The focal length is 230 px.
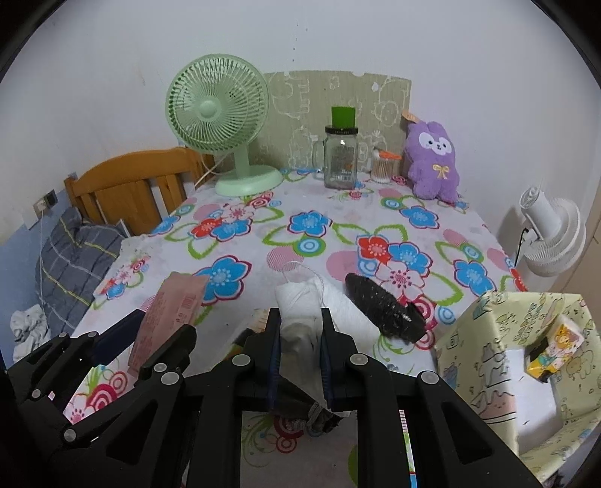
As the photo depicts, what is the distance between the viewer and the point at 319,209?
17.03 inches

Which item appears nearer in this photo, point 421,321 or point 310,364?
point 310,364

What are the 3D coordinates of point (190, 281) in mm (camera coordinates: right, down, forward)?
(-81, 18, 160)

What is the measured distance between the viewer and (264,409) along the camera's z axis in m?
0.07

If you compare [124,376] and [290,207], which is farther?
[290,207]

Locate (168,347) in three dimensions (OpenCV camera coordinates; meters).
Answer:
(-0.071, 0.049, 0.105)

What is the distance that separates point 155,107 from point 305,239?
669mm

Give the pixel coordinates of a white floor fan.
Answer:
(552, 237)

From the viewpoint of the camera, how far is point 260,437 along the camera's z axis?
0.495 feet

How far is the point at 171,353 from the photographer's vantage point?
0.10m

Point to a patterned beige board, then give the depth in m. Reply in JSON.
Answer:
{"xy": [338, 94], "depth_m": 0.476}

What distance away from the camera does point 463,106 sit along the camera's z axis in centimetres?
40.7

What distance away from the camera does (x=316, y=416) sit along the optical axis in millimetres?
143

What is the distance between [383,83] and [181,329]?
0.64 m

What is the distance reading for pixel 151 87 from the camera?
1.540 feet

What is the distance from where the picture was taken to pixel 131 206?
742 mm

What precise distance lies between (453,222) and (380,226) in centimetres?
17.1

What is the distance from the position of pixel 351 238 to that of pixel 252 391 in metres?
0.32

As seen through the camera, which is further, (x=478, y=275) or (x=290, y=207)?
(x=290, y=207)
